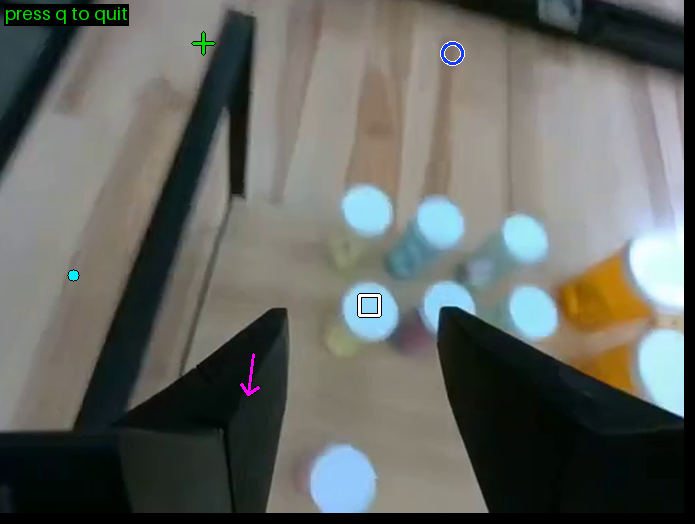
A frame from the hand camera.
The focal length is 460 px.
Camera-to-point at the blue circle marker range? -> The camera sees the point at the blue circle marker at a depth of 44.8 centimeters.
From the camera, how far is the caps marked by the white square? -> Relative to the camera, the caps marked by the white square sits at a depth of 21.2 centimeters.
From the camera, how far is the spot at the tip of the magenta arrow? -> In camera coordinates, the spot at the tip of the magenta arrow has a depth of 6.8 centimeters.
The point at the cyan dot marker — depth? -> By my estimate, the point at the cyan dot marker is 28.7 centimeters from the camera.
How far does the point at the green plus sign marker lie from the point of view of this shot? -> The z-distance from the camera to the point at the green plus sign marker is 38.3 centimeters.
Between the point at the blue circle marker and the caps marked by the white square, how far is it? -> Going straight from the caps marked by the white square to the point at the blue circle marker covers 33.5 centimeters.
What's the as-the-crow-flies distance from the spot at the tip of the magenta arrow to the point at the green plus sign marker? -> The straight-line distance between the spot at the tip of the magenta arrow and the point at the green plus sign marker is 38.7 centimeters.
